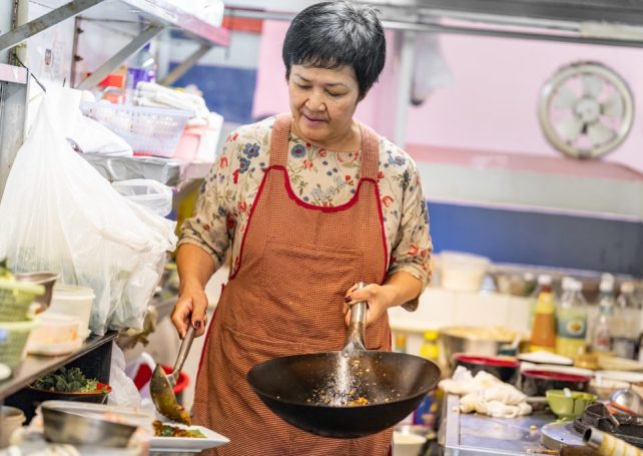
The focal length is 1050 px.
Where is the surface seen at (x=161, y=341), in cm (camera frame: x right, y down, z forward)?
(-74, 53, 486)

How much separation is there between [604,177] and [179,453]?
443 centimetres

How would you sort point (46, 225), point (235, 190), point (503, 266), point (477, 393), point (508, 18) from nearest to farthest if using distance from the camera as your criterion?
point (46, 225) < point (235, 190) < point (477, 393) < point (508, 18) < point (503, 266)

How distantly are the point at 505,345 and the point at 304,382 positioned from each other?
2.48 metres

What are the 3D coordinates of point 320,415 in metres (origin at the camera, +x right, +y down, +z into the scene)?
(0.00, 0.41, 2.31)

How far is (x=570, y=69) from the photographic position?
6734 mm

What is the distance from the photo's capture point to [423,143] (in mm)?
7496

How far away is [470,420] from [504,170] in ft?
8.91

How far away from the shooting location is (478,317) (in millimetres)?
5543

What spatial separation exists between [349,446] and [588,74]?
441 cm

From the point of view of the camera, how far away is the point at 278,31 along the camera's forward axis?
6219 millimetres

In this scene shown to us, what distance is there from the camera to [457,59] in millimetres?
7605

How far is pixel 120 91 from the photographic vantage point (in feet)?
12.2

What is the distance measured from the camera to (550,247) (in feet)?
22.6

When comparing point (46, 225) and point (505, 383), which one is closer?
point (46, 225)

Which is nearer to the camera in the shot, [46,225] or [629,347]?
[46,225]

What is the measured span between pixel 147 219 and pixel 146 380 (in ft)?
5.50

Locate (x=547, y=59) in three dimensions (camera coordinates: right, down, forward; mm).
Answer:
(1629, -1214, 7547)

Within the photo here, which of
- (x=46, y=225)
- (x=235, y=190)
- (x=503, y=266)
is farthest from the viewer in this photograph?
(x=503, y=266)

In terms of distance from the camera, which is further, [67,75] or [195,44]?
[195,44]

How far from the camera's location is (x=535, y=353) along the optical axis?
446cm

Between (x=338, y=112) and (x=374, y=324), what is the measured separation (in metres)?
0.64

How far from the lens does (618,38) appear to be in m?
4.38
